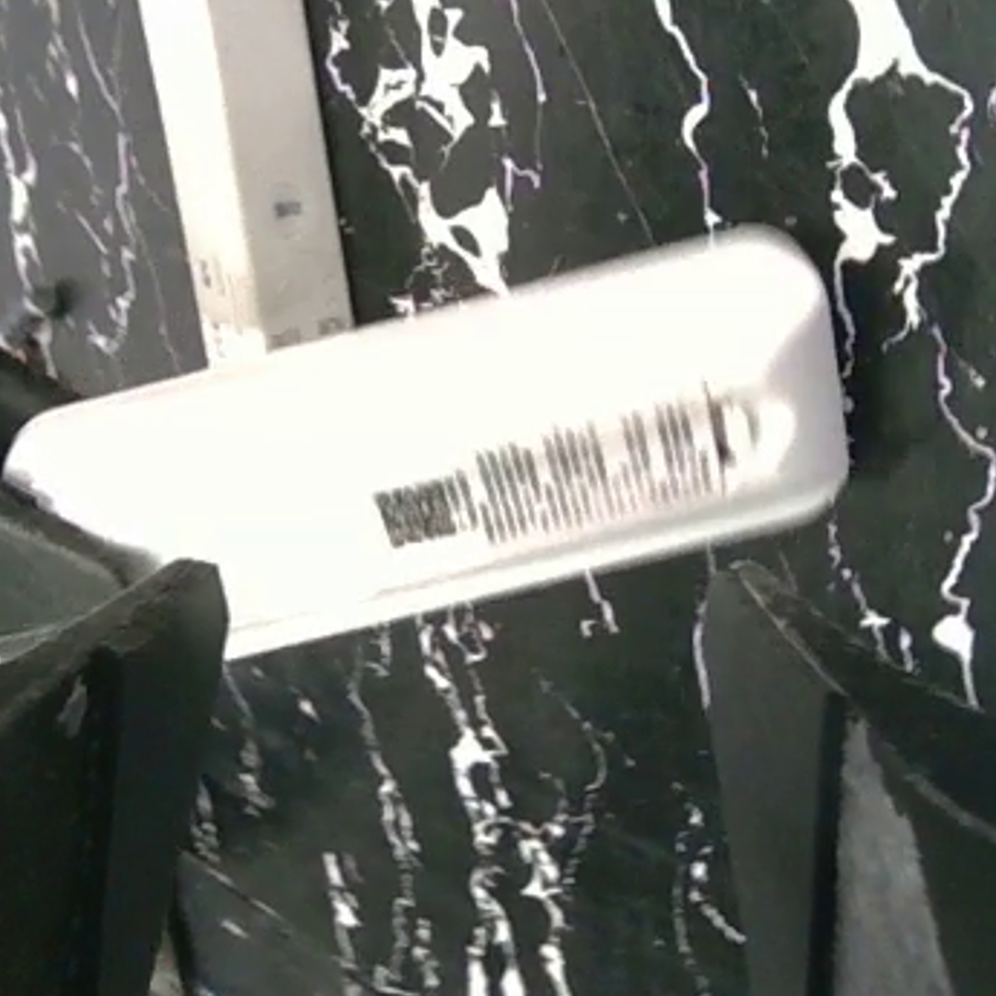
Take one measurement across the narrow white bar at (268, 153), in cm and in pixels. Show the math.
Actual size ≈ 3.4 cm
Opposite edges: (173, 172), (324, 143)
Size in the image = √((324 - 173)² + (172 - 143)²) = 154 px
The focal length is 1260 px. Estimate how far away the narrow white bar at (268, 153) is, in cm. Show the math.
Distance = focal length · actual size / size in the image = 1260 · 3.4 / 154 = 27.8 cm
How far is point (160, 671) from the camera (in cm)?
11.9
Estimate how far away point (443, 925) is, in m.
0.35
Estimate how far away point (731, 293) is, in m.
0.19
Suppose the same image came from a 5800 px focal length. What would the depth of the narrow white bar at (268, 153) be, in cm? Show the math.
Distance = focal length · actual size / size in the image = 5800 · 3.4 / 154 = 128.1 cm
